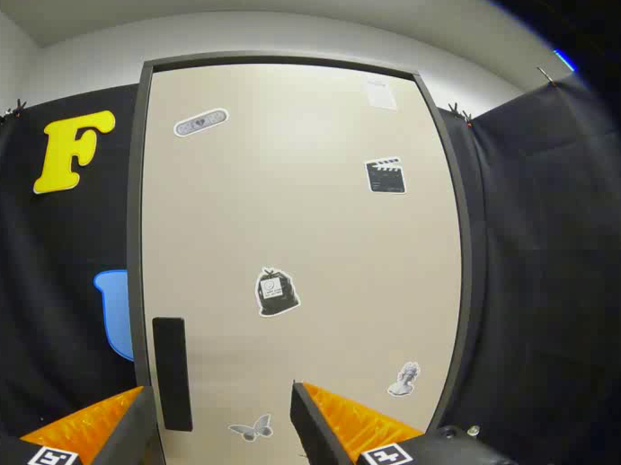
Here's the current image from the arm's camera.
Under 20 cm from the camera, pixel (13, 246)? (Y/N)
N.

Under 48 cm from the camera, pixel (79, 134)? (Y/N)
N.

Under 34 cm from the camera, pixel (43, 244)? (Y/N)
N.

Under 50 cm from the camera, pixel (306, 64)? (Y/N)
Y.

